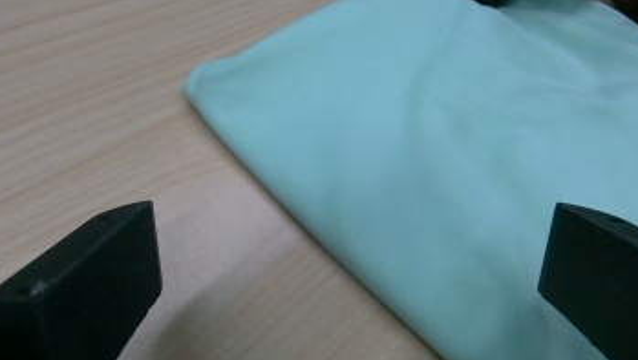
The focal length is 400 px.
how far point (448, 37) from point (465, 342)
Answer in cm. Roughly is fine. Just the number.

13

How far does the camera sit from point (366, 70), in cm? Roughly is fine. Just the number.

16

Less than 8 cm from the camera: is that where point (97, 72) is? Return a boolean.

False

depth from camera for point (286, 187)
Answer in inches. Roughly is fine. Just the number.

5

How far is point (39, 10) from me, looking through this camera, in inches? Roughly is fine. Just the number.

7

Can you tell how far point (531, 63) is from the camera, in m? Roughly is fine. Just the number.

0.17

